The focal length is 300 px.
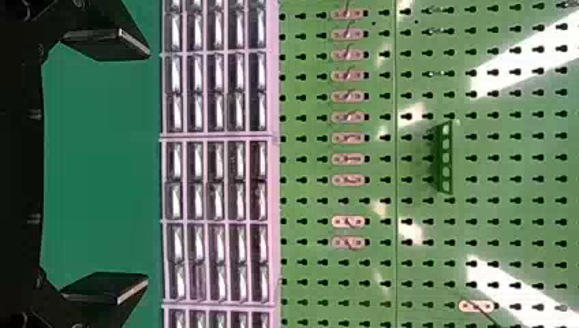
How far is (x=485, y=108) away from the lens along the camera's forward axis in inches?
26.80

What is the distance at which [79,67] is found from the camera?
15.05 inches

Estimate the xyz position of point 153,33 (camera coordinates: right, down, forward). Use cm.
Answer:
(-26.3, -25.5, 56.0)

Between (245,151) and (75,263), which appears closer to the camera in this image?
(75,263)

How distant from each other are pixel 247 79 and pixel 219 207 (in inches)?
9.92

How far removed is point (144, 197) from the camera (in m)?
0.530

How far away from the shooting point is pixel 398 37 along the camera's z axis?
694 millimetres

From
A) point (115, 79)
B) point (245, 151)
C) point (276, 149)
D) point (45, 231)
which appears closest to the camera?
point (45, 231)

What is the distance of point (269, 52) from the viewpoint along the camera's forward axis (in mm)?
573

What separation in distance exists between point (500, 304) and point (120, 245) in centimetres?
81.4

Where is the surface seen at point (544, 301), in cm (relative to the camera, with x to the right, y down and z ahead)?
(58.5, 31.1, 67.4)

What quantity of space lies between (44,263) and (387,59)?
2.372 feet

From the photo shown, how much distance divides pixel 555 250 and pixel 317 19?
2.536ft

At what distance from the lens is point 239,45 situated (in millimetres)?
572

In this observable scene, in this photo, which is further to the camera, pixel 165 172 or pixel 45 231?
pixel 165 172

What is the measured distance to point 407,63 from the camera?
2.275 ft

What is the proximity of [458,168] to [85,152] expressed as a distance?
670mm

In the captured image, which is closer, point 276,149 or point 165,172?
point 165,172

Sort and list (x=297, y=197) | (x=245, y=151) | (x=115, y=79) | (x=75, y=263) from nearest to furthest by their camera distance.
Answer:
(x=75, y=263) < (x=115, y=79) < (x=245, y=151) < (x=297, y=197)

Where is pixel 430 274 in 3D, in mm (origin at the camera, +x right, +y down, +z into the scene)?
(331, 254, 694)

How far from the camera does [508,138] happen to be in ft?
2.222

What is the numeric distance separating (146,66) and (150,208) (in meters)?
0.263

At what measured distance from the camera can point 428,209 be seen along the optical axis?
0.693 metres
